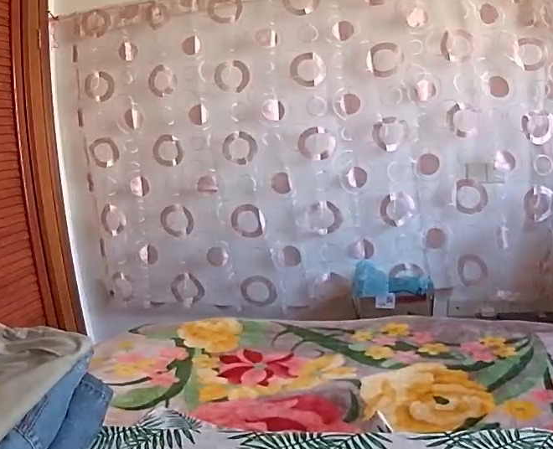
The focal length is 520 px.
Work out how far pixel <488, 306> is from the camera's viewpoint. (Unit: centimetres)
The camera is 207.4 cm from pixel <488, 306>.
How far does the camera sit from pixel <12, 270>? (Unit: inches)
The depth is 49.5 in.
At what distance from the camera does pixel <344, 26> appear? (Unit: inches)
Pixel <344, 26> sits about 81.4 in away.
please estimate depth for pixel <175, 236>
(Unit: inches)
Its depth is about 90.8 in.
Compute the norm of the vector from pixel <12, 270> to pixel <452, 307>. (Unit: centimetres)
About 166.7 cm.
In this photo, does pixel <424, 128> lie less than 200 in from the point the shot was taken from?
yes
